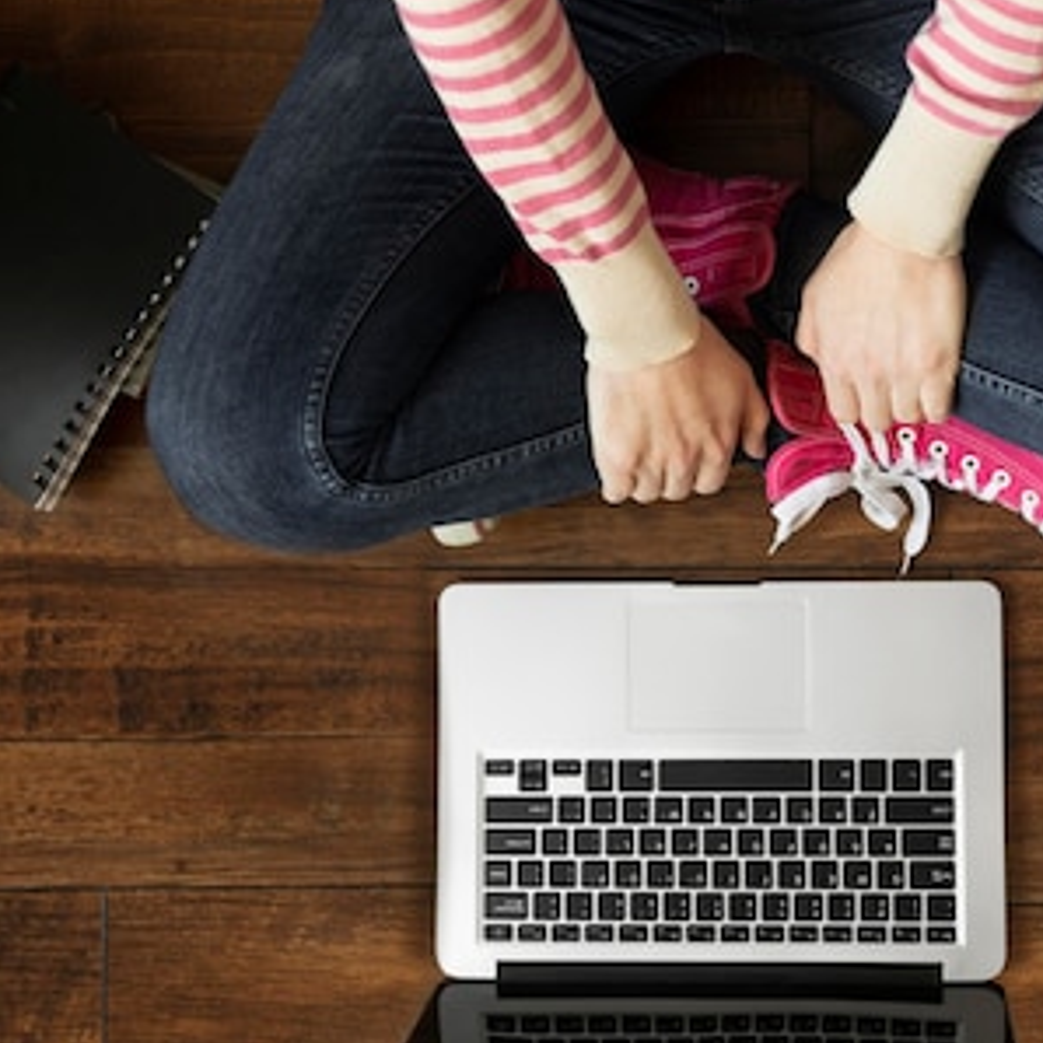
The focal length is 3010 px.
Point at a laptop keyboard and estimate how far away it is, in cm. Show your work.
Position in the image: (719, 852)
Edge pixels: (484, 852), (957, 852)
Size in pixels = 957 - 484 = 473 px
Physical size ≈ 26.3 cm
Distance = focal length · physical size / size in pixels = 3010 · 26.3 / 473 = 167.4 cm
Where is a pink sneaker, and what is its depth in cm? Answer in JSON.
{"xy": [960, 470], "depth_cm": 165.1}
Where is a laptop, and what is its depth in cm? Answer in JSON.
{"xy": [719, 869], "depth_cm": 167.5}
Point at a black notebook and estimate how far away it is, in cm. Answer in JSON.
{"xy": [22, 288], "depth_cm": 167.9}
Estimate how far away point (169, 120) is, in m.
1.742
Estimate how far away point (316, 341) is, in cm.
151.3
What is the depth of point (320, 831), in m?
1.738
